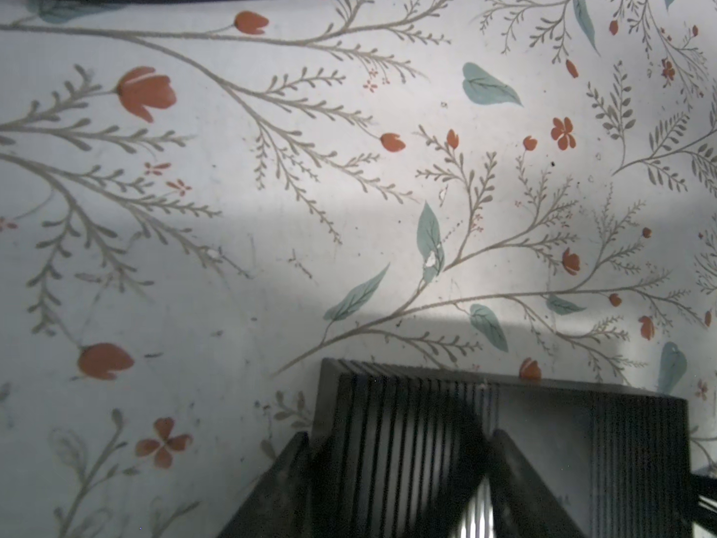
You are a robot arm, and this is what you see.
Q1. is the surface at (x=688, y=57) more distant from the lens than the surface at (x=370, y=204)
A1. Yes

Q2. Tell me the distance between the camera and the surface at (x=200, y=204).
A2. Around 4.3 in

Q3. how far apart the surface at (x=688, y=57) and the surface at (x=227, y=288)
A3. Around 11.7 in

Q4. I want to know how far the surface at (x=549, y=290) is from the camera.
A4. Around 5.5 in

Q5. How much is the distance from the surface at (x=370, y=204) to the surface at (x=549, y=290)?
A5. Around 3.4 in

